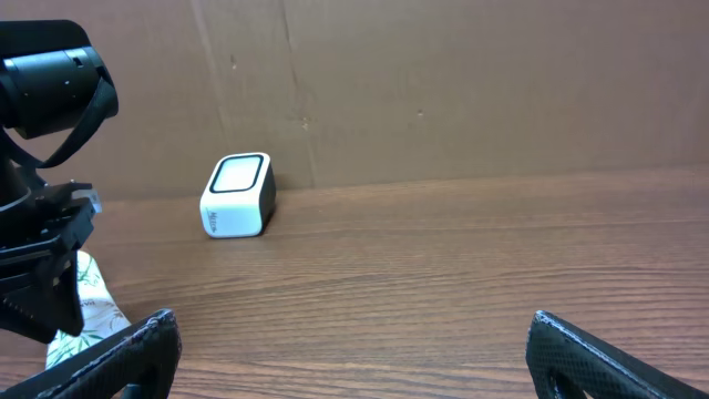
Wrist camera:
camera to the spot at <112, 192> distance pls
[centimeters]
73 cm
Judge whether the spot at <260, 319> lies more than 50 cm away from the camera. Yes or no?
No
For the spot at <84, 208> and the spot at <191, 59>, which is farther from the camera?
The spot at <191, 59>
